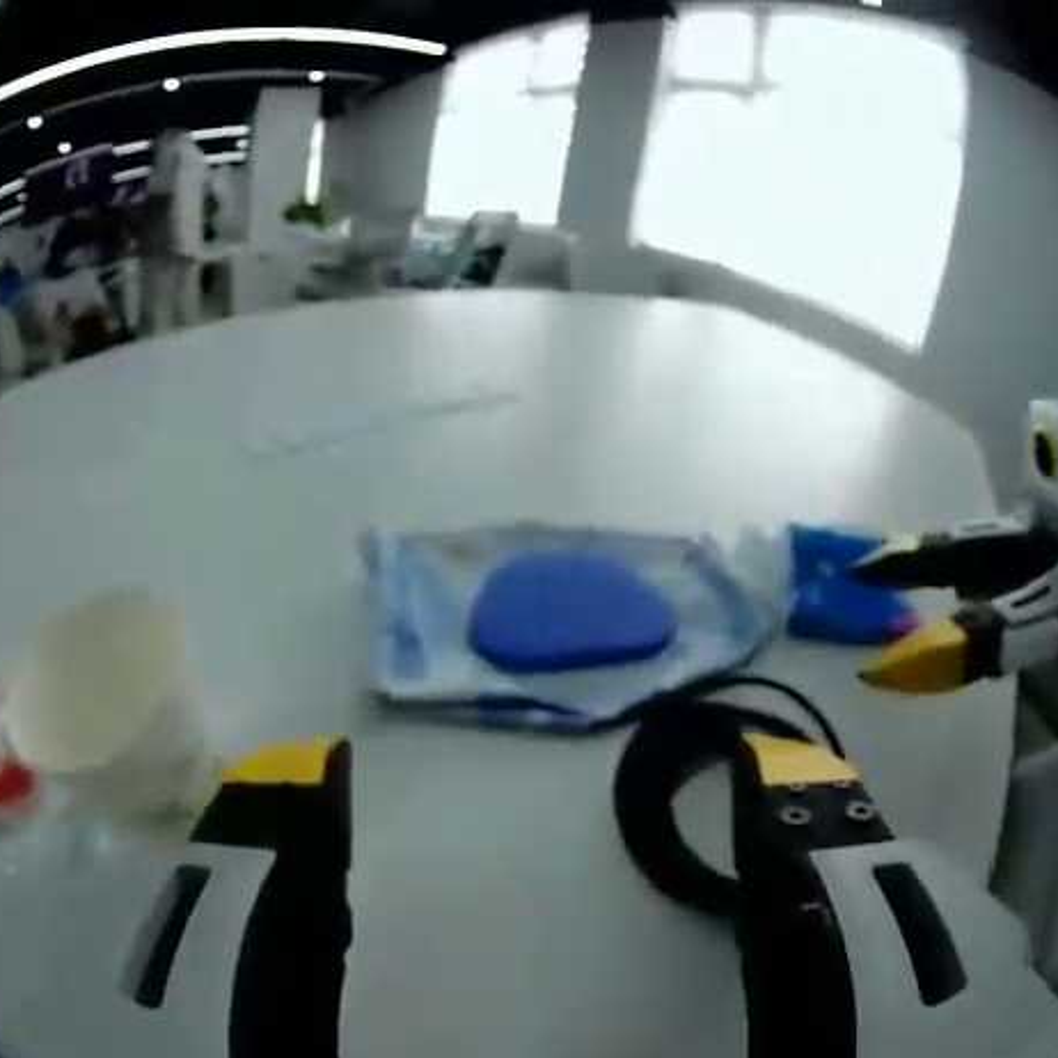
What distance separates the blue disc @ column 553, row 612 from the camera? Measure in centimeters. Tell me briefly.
24.5 centimetres or so.

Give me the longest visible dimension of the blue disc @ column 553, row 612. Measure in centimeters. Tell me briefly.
That's around 10.8 centimetres.

